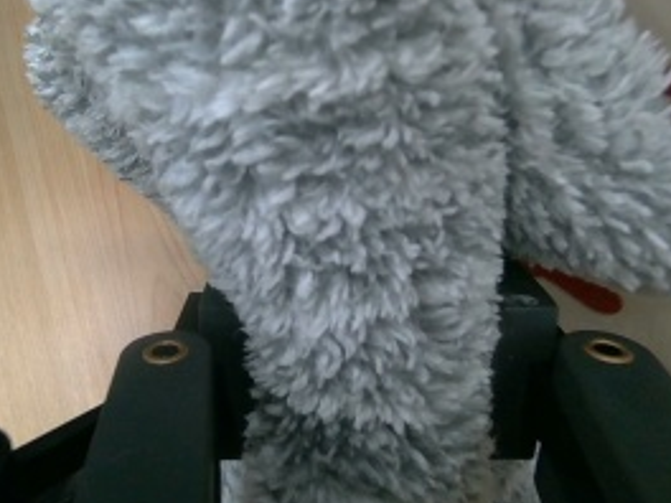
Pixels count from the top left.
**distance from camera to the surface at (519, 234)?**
3.3 inches

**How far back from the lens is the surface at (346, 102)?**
2.5 inches

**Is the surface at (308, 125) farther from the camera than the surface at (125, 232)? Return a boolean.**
False

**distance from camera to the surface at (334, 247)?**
2.7 inches

